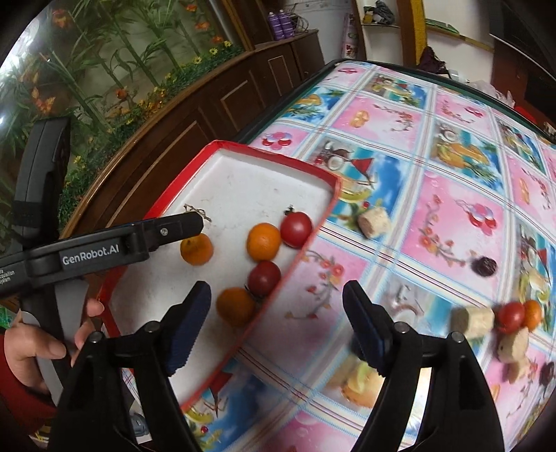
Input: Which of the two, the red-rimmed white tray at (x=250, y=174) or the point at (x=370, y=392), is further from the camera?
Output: red-rimmed white tray at (x=250, y=174)
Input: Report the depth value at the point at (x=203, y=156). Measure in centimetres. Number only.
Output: 28.1
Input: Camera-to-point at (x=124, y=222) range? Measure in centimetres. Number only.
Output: 74.6
